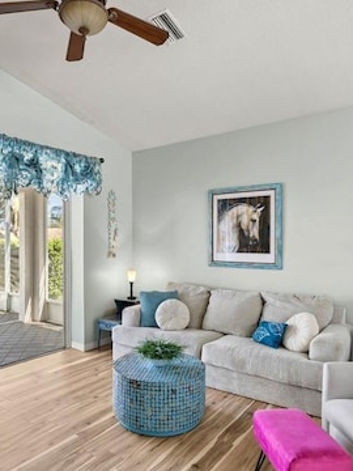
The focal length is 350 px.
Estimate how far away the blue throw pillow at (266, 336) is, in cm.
335.4
